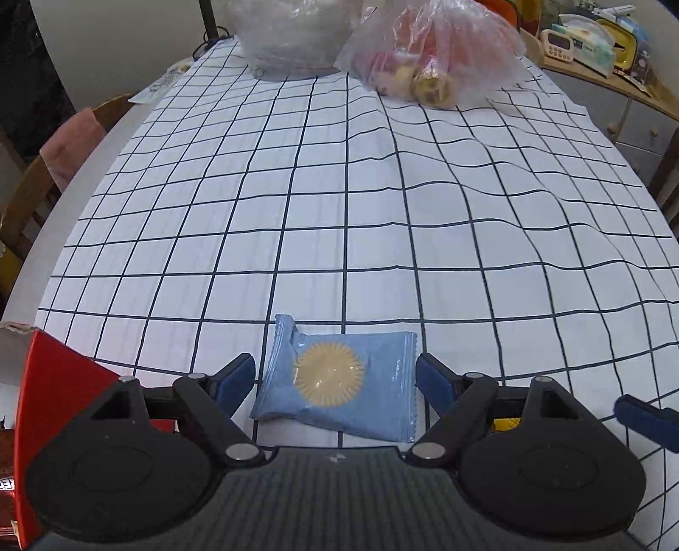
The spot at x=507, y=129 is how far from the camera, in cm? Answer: 28.9 cm.
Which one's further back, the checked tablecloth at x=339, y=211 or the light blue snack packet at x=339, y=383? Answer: The checked tablecloth.
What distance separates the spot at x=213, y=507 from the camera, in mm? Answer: 42 mm.
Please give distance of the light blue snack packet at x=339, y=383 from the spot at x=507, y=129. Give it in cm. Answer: 32.2 cm.
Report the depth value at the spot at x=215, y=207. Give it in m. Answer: 0.258 m.
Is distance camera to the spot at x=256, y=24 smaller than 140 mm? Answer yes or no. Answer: No.
